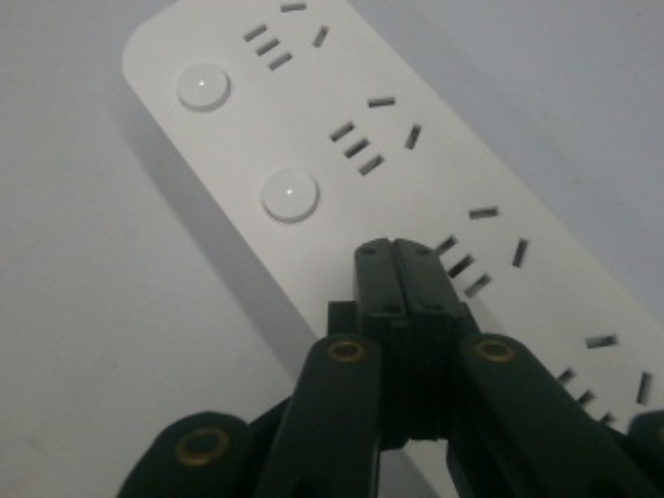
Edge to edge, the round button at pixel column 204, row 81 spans 15 mm.
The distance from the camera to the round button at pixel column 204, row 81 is 126 mm.
